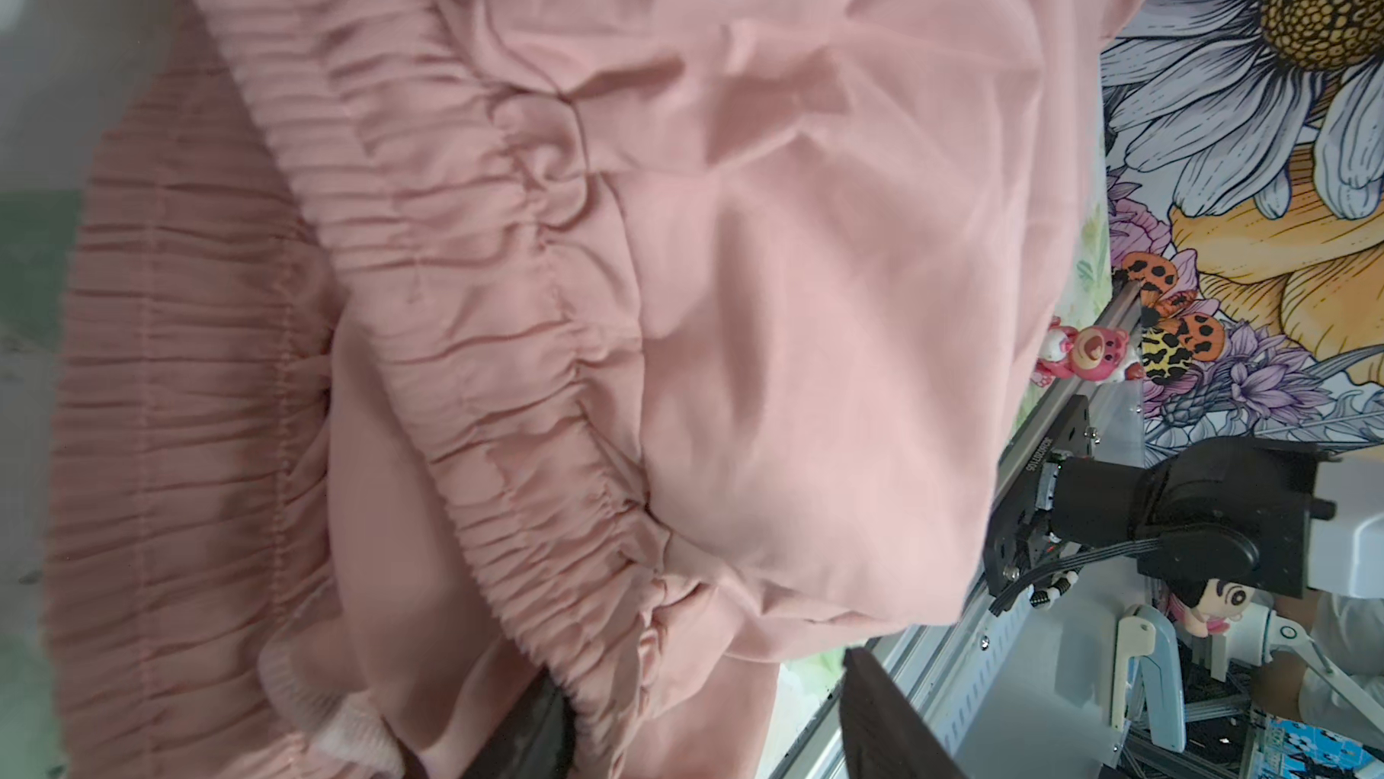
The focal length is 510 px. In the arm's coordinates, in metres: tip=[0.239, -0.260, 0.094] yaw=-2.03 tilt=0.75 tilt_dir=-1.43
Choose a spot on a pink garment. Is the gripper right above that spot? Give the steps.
Pink garment: pixel (673, 203)
Spot straight below the gripper: (571, 575)
Error right in the image ≈ -0.009 m (measured parallel to the ground, though from here the point appears right of the landing spot)
Error up in the image ≈ 0.079 m
Image right, in the arm's axes = (cos(yaw), sin(yaw)) = (cos(-2.03), sin(-2.03)) = (-0.443, -0.896)
Image up, in the arm's axes = (-sin(yaw), cos(yaw)) = (0.896, -0.443)
Move = error right × image right + error up × image up = -0.009 × (-0.443, -0.896) + 0.079 × (0.896, -0.443) = (0.075, -0.027) m
Goal = tip + move = (0.239, -0.260) + (0.075, -0.027) = (0.314, -0.287) m
Distance to move = √(0.075² + (-0.027)²) = 0.080 m
Lined up (within 0.02 m)? 0.080 ≥ 0.02, so no
